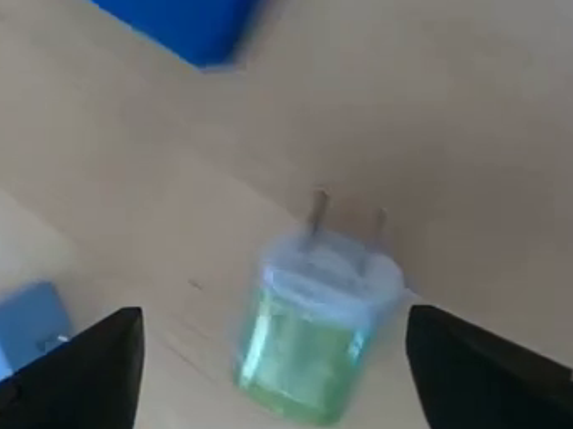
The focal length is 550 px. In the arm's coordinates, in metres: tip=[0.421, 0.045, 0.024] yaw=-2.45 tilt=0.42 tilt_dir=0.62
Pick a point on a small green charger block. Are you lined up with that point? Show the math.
Small green charger block: pixel (317, 329)
Going straight down, the gripper lands at: (290, 320)
Offset right in the image ≈ 0.005 m
Offset up in the image ≈ -0.002 m
Image right, in the arm's axes = (cos(yaw), sin(yaw)) = (cos(-2.45), sin(-2.45)) = (-0.770, -0.638)
Image up, in the arm's axes = (-sin(yaw), cos(yaw)) = (0.638, -0.770)
Move = offset right × image right + offset up × image up = 0.005 × (-0.770, -0.638) + (-0.002) × (0.638, -0.770) = (-0.005, -0.002) m
Target = tip + move = (0.421, 0.045) + (-0.005, -0.002) = (0.416, 0.043) m
Length of the move = √((-0.005)² + (-0.002)²) = 0.005 m
Lined up (within 0.02 m)? 0.005 < 0.02, so yes
